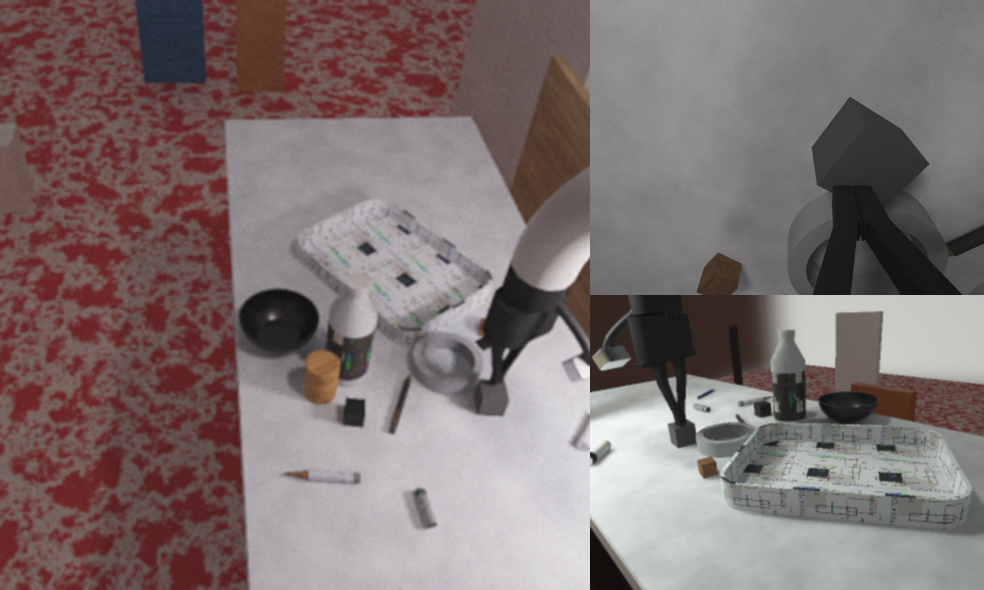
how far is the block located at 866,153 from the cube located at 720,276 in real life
The 3D distance between the cube located at 720,276 and the block located at 866,153 comes to 5.4 inches.

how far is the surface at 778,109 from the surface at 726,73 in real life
The 3D distance between the surface at 726,73 and the surface at 778,109 comes to 1.3 inches.

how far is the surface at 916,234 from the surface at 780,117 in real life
The 3D distance between the surface at 780,117 and the surface at 916,234 comes to 4.0 inches.

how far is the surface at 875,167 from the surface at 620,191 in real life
The 3D distance between the surface at 620,191 and the surface at 875,167 comes to 6.1 inches.

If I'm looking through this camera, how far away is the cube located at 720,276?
From the viewpoint of this photo, the cube located at 720,276 is 7.5 inches away.

